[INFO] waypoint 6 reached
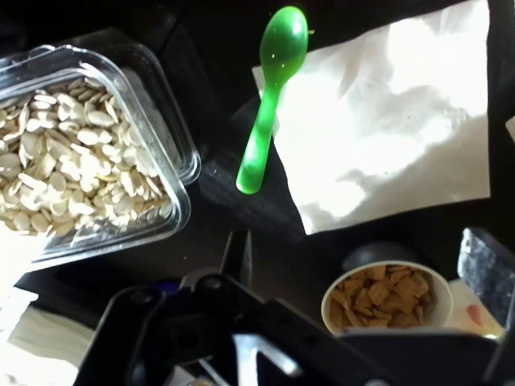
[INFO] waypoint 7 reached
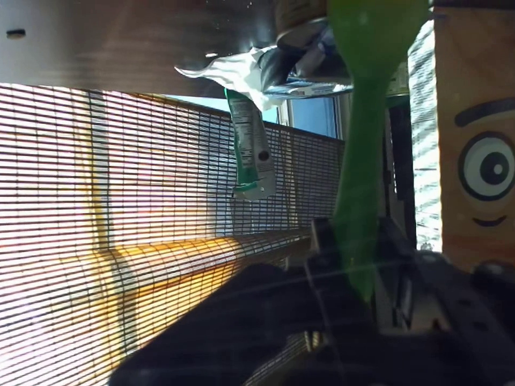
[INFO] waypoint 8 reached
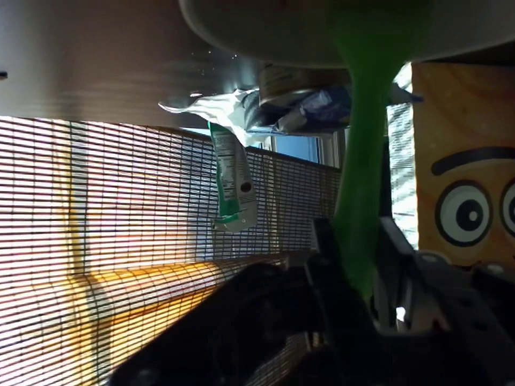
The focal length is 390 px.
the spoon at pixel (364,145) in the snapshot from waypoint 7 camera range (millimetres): 152
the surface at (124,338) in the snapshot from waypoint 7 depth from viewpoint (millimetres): 1156
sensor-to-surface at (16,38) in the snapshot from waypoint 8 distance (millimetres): 294
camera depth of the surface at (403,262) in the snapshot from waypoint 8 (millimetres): 130
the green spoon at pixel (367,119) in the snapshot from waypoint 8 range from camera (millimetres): 144
